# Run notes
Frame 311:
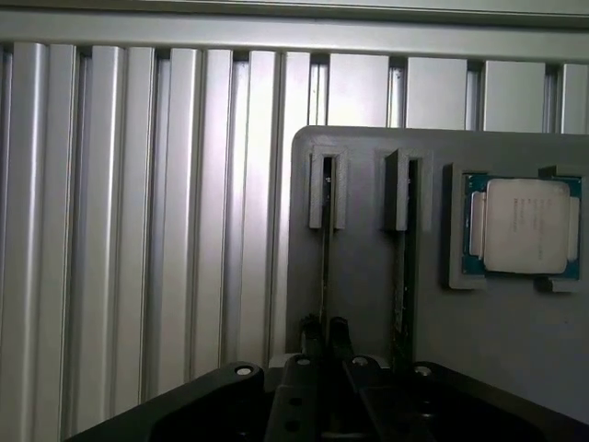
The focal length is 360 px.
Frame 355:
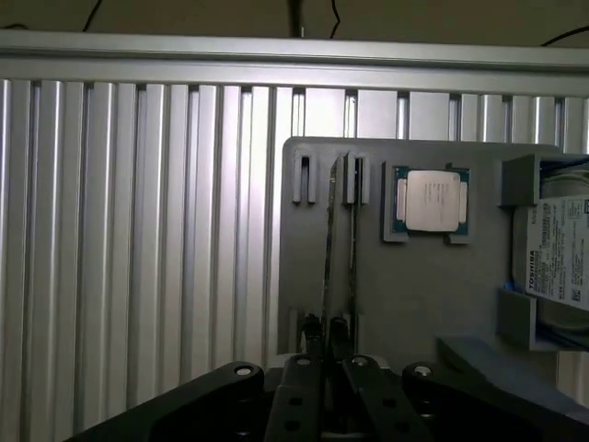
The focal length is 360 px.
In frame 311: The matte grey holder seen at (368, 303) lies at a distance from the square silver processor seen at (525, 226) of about 7.7 centimeters.
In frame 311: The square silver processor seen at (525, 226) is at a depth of 15.8 centimeters.
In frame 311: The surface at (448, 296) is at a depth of 17.1 centimeters.
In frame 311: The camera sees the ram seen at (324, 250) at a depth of 17.0 centimeters.
